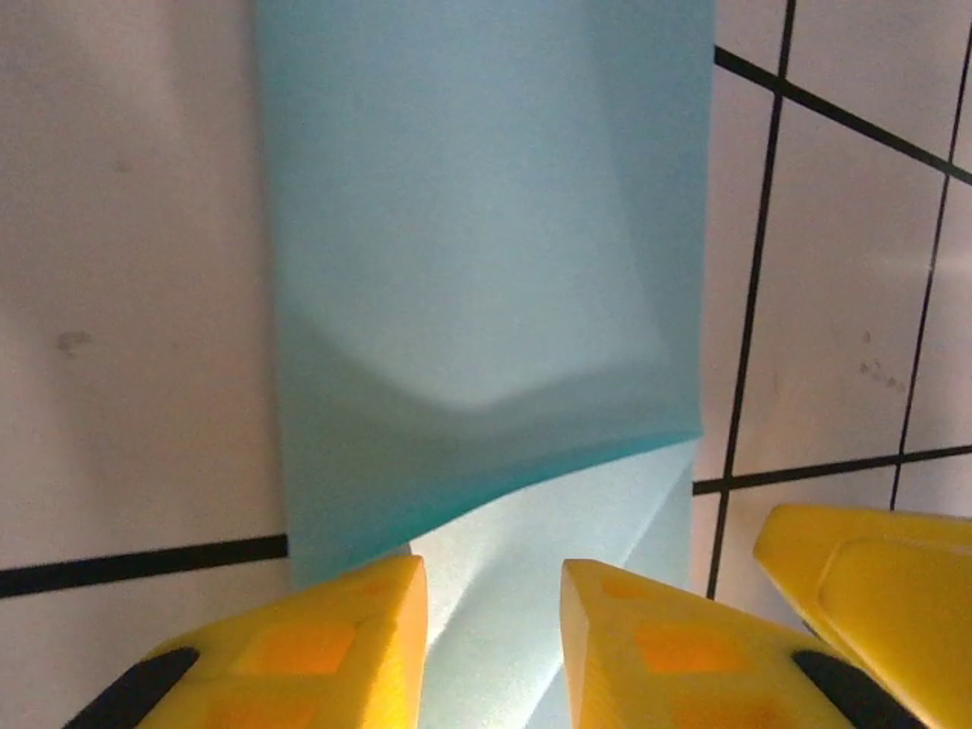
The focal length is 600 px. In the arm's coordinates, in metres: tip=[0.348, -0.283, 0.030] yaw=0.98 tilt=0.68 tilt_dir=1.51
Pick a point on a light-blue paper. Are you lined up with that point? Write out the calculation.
Light-blue paper: pixel (488, 163)
Going straight down, the gripper lands at: (431, 544)
Error right in the picture ≈ 0.011 m
Error up in the picture ≈ 0.068 m
Picture right, in the arm's axes = (cos(yaw), sin(yaw)) = (cos(0.98), sin(0.98)) = (0.557, 0.830)
Picture up, in the arm's axes = (-sin(yaw), cos(yaw)) = (-0.830, 0.557)
Move = error right × picture right + error up × picture up = 0.011 × (0.557, 0.830) + 0.068 × (-0.830, 0.557) = (-0.050, 0.047) m
New position = tip + move = (0.348, -0.283) + (-0.050, 0.047) = (0.298, -0.236) m
Distance to move = √((-0.050)² + 0.047²) = 0.069 m
Lined up (within 0.02 m)? 0.069 ≥ 0.02, so no
